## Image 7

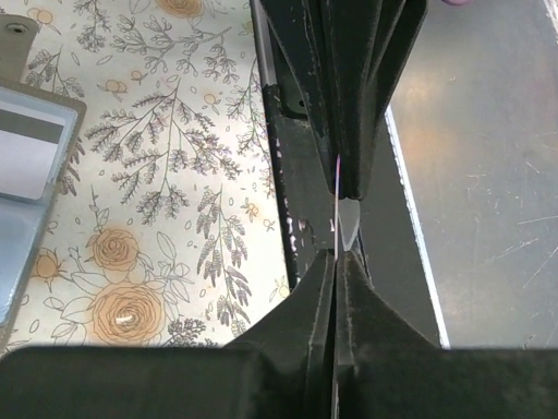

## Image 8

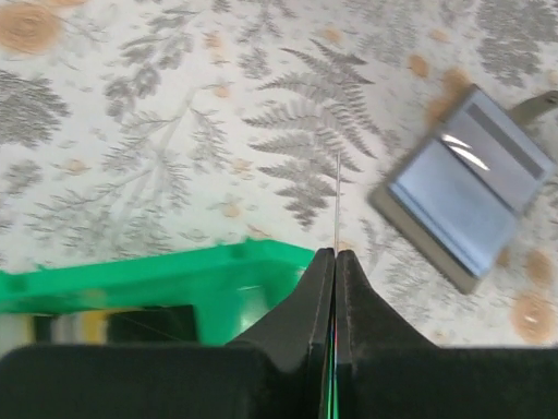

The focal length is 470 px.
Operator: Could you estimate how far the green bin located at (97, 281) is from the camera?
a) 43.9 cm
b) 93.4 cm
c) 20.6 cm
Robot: c)
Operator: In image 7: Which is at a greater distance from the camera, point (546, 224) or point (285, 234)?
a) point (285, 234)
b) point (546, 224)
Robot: b)
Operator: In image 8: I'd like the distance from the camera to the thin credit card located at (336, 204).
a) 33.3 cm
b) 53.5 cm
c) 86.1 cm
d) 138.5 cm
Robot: a)
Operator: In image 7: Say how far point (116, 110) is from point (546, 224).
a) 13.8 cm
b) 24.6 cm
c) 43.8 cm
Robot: c)
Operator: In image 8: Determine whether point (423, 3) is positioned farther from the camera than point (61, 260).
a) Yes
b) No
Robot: a)
